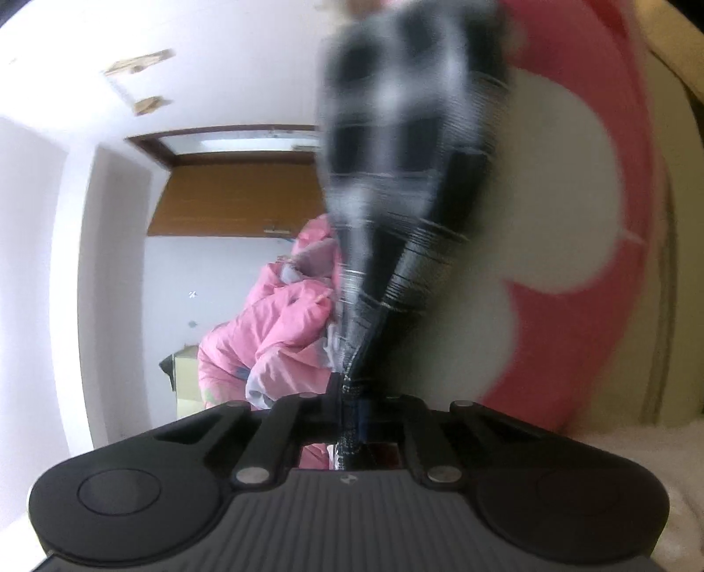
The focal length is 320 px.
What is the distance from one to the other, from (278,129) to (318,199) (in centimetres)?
71.8

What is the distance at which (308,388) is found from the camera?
0.72 m

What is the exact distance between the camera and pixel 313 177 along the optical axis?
258.8cm

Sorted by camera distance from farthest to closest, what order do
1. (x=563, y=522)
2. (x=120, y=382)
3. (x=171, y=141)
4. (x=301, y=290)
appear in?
1. (x=120, y=382)
2. (x=171, y=141)
3. (x=301, y=290)
4. (x=563, y=522)

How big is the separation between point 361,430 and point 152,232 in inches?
108.76

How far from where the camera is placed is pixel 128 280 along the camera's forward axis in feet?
8.49

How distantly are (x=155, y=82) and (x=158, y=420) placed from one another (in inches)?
114.79

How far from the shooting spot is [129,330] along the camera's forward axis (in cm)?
262.5

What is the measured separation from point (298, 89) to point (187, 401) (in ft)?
7.69

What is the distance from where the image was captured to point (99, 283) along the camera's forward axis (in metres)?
2.35

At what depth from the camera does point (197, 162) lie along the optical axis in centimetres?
255.4

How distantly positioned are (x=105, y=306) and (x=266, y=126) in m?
2.26

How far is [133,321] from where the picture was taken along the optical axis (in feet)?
8.62

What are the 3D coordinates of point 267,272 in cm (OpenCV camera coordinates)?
(-24.4, -8.8, 96.0)

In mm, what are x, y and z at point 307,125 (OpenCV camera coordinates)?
(-263, -1123, 1875)

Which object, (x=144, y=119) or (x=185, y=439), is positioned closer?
(x=185, y=439)

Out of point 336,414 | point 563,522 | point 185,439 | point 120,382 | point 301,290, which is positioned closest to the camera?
point 563,522

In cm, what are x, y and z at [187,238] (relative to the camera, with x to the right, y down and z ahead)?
(-143.5, -55.7, 263.7)

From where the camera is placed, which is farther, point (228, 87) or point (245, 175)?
point (245, 175)

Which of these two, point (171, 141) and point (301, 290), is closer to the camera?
point (301, 290)

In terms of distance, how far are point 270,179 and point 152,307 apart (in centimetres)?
157.6

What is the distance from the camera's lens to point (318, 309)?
2.384ft

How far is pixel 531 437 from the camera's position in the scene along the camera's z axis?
0.07 metres
